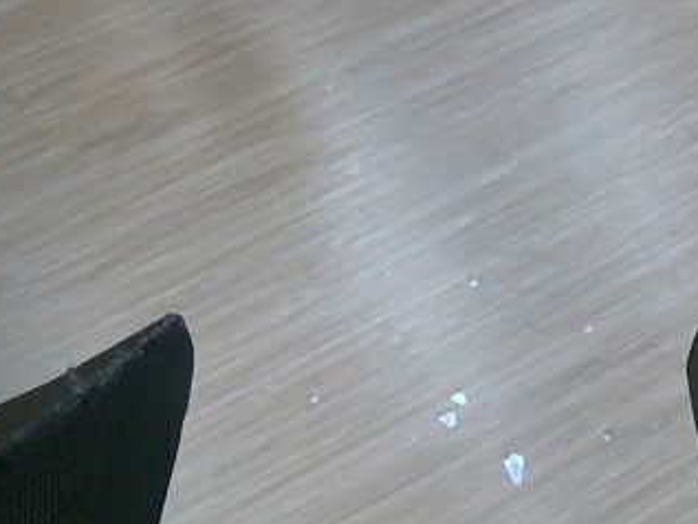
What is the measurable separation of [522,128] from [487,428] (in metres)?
0.133

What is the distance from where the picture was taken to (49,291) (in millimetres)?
336

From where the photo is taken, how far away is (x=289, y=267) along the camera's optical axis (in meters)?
0.349

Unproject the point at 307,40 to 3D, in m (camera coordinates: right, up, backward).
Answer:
(-0.015, 0.084, -0.330)

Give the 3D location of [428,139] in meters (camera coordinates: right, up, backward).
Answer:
(0.032, 0.049, -0.347)

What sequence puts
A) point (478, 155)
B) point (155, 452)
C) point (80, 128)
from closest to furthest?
point (155, 452) → point (80, 128) → point (478, 155)

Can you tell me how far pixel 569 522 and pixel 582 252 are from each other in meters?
0.131

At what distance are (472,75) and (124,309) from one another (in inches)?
6.41

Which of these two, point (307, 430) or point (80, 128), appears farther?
point (307, 430)

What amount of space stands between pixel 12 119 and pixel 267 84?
90 millimetres

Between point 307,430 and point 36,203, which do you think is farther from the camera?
point 307,430

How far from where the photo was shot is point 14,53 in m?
0.315

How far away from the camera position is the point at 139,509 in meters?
0.129

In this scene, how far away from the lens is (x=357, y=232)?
0.351m

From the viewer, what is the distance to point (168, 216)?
13.27 inches

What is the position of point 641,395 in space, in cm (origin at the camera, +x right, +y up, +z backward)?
(13.6, -6.2, -39.2)

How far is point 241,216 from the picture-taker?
1.121 ft

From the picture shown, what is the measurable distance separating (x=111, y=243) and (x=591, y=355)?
0.208 meters

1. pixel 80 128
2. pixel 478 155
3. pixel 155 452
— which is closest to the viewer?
pixel 155 452

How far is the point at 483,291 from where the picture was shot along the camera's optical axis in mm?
366

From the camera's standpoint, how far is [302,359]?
359mm

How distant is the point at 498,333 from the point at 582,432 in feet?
0.218
